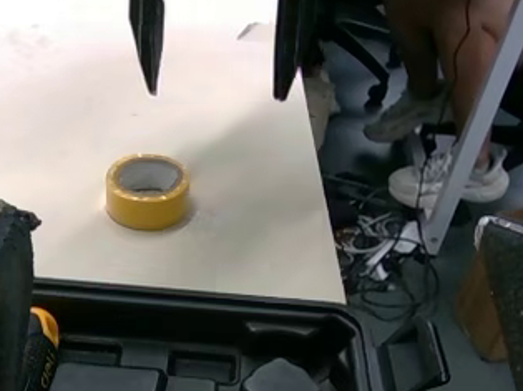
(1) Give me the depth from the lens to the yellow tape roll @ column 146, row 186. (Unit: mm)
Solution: 348 mm from the camera.
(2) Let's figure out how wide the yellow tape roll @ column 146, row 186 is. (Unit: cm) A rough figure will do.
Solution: Looks like 4 cm.
